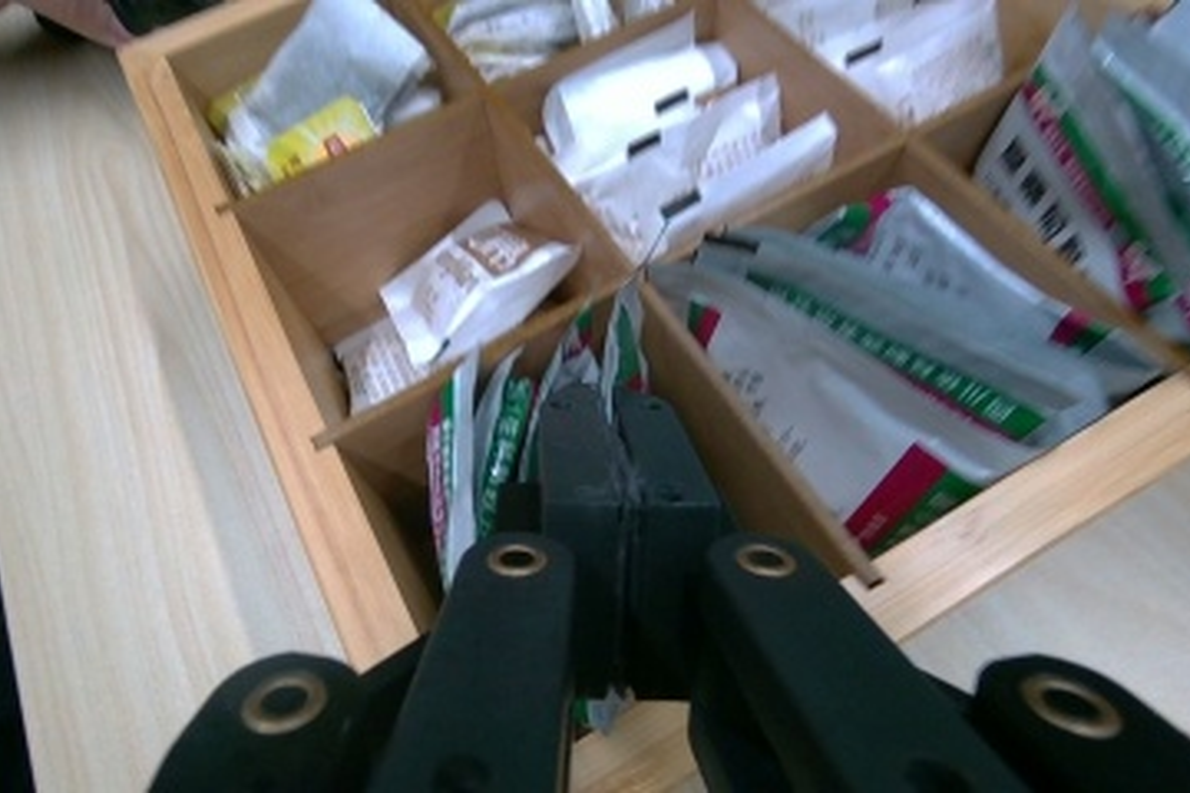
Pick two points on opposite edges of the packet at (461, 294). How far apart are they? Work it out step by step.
Real size: about 4.2 cm
Edge pixels: (404, 341), (535, 235)
Apparent size = sqrt((535 - 404)^2 + (341 - 235)^2) = 169 px
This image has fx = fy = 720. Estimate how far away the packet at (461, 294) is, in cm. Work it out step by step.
Distance = focal length * real size / apparent size = 720 * 4.2 / 169 = 17.9 cm
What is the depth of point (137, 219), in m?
0.27
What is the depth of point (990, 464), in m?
0.12
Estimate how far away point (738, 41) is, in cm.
19.1
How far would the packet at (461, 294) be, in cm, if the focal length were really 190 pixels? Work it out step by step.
Distance = focal length * real size / apparent size = 190 * 4.2 / 169 = 4.7 cm
